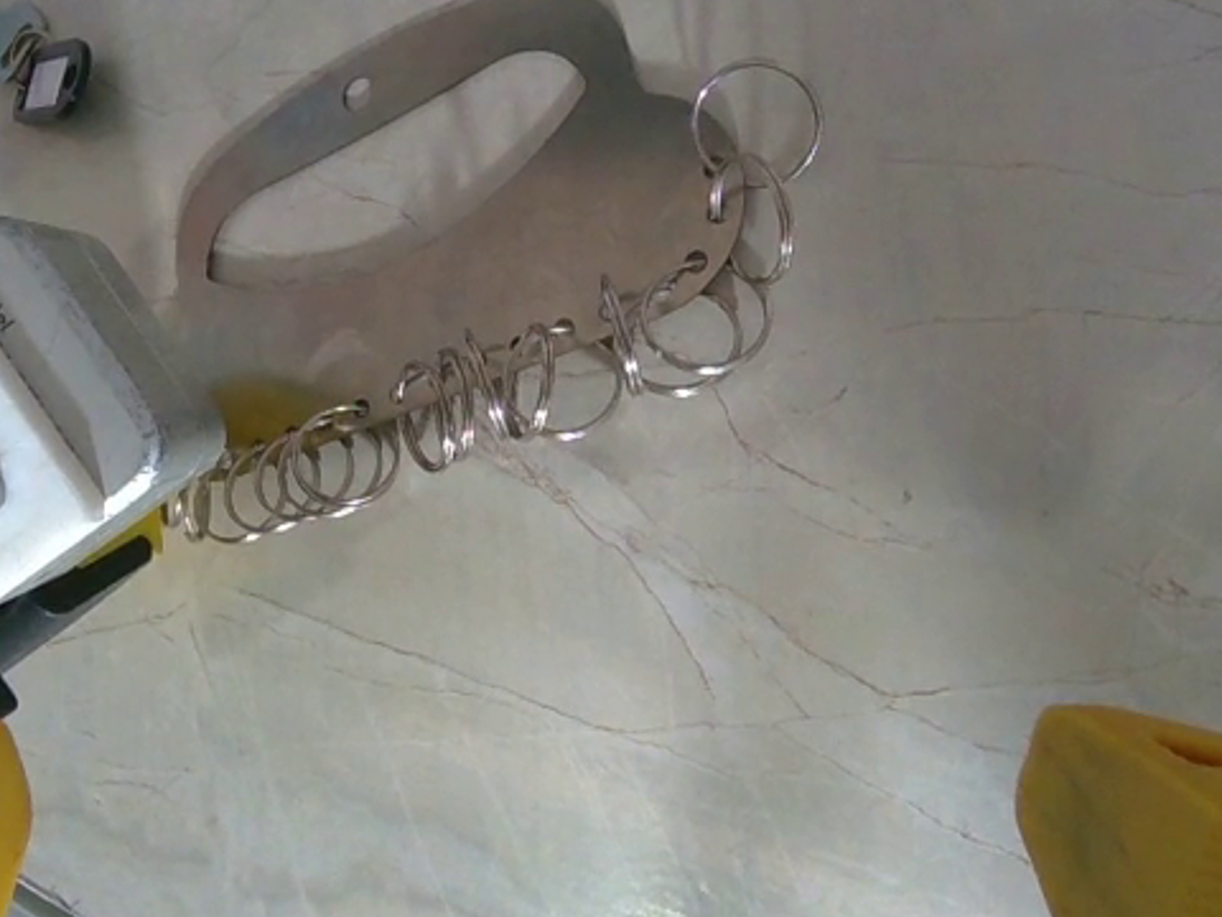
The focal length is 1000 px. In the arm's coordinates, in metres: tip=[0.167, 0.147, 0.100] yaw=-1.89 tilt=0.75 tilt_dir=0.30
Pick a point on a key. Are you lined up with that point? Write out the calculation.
Key: pixel (1, 26)
Where the gripper would land if lowered straight down: (768, 658)
Offset right in the image ≈ -0.216 m
Offset up in the image ≈ 0.171 m
Image right, in the arm's axes = (cos(yaw), sin(yaw)) = (cos(-1.89), sin(-1.89)) = (-0.314, -0.949)
Image up, in the arm's axes = (-sin(yaw), cos(yaw)) = (0.949, -0.314)
Move = offset right * image right + offset up * image up = -0.216 * (-0.314, -0.949) + 0.171 * (0.949, -0.314) = (0.230, 0.151) m
Target = tip + move = (0.167, 0.147) + (0.230, 0.151) = (0.397, 0.298) m
Length of the move = sqrt(0.230^2 + 0.151^2) = 0.275 m
Lined up (within 0.02 m)? 0.275 >= 0.02, so no
